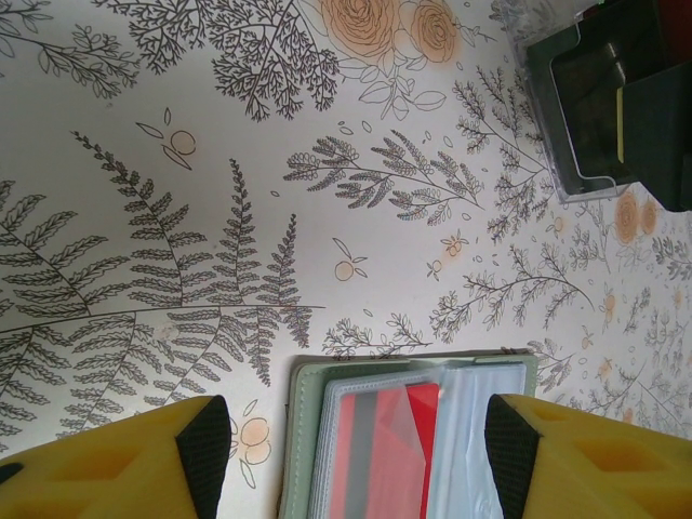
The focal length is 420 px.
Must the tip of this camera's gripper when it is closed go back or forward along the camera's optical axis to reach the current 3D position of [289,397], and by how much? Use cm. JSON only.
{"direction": "forward", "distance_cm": 6.2}

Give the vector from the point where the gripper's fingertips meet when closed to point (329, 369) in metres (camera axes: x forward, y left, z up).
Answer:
(0.067, 0.010, -0.007)

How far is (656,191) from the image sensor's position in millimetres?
178

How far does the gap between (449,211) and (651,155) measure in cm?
8.6

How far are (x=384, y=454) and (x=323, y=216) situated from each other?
98 mm

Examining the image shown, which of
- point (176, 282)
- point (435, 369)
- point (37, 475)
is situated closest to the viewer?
point (37, 475)

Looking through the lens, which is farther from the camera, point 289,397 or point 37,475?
point 289,397

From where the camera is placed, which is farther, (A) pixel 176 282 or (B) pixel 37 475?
(A) pixel 176 282

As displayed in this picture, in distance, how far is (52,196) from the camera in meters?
0.110

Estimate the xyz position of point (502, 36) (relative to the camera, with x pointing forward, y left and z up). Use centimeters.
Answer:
(21.5, -7.8, 11.5)

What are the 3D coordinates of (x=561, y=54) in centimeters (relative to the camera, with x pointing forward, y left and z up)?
(21.6, -11.0, 10.7)

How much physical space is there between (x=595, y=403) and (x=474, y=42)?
10.14 inches

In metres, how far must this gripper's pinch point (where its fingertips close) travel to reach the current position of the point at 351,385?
0.064

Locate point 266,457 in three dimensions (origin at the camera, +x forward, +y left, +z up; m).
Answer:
(0.151, 0.030, -0.071)

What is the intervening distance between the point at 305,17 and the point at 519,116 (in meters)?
0.133

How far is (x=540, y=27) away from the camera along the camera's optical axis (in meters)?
0.233

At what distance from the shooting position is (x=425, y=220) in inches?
7.48

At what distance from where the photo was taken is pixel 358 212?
0.552ft

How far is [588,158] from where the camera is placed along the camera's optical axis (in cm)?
23.2

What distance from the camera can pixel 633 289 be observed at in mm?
325

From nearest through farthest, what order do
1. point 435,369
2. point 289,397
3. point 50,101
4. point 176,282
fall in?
point 50,101 → point 176,282 → point 289,397 → point 435,369

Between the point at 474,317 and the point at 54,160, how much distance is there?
184 millimetres

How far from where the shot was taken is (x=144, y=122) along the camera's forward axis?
0.122 m

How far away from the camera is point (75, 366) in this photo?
116mm

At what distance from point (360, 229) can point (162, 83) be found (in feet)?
0.280

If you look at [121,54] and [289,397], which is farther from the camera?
[289,397]

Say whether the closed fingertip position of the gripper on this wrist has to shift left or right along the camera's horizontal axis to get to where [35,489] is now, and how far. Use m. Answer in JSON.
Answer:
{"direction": "left", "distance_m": 0.045}
